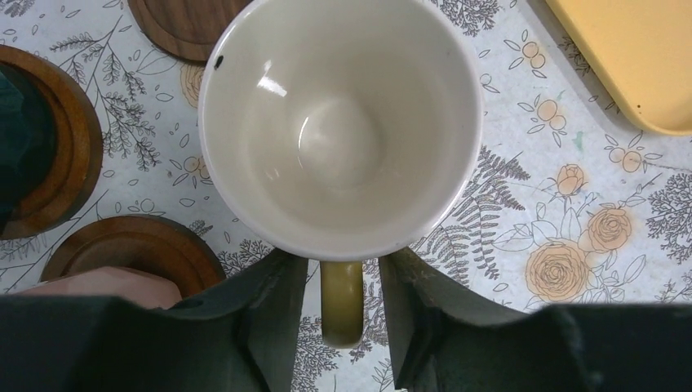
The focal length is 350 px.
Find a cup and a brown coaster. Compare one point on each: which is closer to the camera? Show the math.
Cup: at (342, 102), depth: about 13.4 cm
Brown coaster: at (143, 242), depth: about 20.1 cm
Comparison: 13.4 < 20.1
Closer to the camera: cup
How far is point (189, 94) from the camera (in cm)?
20.5
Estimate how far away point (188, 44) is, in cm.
19.7
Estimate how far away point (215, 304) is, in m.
0.07
